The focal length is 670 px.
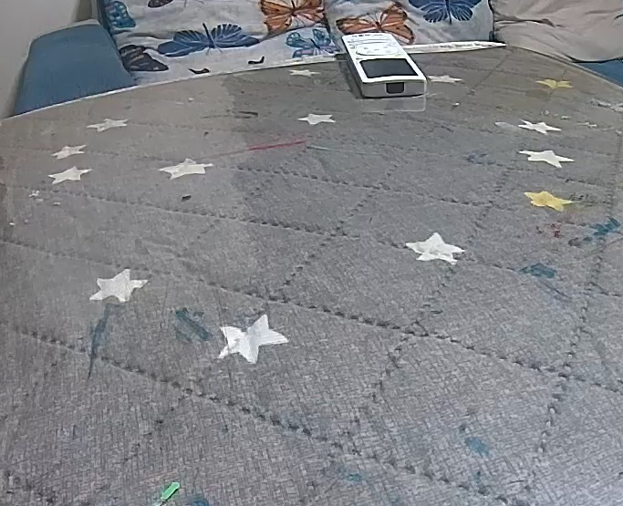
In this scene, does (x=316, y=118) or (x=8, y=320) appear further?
(x=316, y=118)

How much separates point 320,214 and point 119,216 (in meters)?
0.099

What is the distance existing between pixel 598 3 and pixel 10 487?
8.138ft

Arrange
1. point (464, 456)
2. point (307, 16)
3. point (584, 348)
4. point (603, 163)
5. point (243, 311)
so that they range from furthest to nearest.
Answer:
point (307, 16) → point (603, 163) → point (243, 311) → point (584, 348) → point (464, 456)

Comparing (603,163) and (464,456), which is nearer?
(464,456)

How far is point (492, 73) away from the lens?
52.7 cm

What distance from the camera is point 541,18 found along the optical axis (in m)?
2.103

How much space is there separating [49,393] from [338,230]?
5.52 inches

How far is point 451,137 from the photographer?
39.0 cm

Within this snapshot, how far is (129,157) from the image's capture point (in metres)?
0.398

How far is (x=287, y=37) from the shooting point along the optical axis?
1.825 meters

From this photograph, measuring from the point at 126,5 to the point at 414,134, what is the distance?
158.2 centimetres

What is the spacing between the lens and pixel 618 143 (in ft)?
1.259

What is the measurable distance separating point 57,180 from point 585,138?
1.035ft

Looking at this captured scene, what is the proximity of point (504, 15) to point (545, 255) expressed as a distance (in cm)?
204.6

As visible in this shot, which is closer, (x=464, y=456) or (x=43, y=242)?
(x=464, y=456)

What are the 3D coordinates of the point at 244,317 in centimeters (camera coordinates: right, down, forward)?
(-2.3, 2.2, 23.8)

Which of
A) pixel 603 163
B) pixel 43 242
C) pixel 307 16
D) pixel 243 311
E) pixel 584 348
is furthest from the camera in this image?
pixel 307 16

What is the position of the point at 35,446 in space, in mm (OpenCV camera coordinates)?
(-85, 55, 187)

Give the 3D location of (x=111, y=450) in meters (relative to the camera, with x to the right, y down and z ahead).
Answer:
(-0.058, 0.055, 0.183)

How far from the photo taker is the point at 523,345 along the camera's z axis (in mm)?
213

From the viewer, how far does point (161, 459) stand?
0.179 m

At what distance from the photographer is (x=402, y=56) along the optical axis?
1.723 feet
